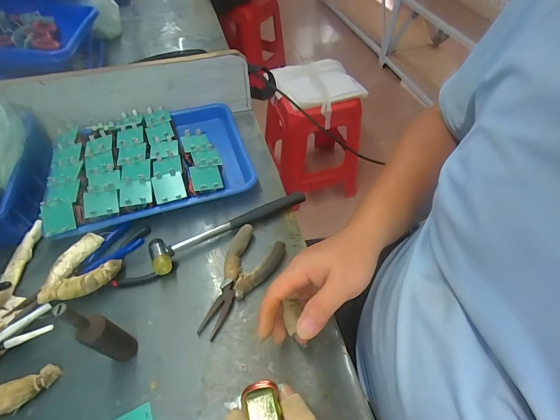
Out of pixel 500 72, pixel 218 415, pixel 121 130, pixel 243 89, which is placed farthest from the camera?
pixel 243 89

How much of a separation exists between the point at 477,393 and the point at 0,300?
52.3 centimetres

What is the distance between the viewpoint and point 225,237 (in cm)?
48.0

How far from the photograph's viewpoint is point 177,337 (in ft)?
1.29

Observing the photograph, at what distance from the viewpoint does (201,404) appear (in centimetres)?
34.8

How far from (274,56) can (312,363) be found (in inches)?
84.59

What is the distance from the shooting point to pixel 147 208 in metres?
0.48

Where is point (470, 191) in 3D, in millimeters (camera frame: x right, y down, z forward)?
(155, -15, 252)

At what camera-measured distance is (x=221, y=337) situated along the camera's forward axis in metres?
0.39

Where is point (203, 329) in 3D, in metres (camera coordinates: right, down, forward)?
(-0.097, 0.153, 0.395)

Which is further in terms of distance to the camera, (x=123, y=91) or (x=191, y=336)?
(x=123, y=91)

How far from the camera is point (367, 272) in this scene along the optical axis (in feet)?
1.03

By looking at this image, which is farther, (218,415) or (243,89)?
(243,89)

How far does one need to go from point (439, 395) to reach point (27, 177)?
0.63m

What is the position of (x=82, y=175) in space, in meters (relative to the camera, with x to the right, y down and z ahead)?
(-0.319, -0.056, 0.500)

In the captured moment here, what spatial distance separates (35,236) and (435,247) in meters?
0.54

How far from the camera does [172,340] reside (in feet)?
1.29

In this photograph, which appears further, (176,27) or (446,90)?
(176,27)

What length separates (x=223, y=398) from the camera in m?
0.35

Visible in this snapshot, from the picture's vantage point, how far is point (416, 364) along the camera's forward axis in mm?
286

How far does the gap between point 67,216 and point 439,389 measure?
50.3cm

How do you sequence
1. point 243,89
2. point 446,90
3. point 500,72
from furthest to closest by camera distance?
point 243,89 > point 446,90 > point 500,72

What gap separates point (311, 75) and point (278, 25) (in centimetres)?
117.0
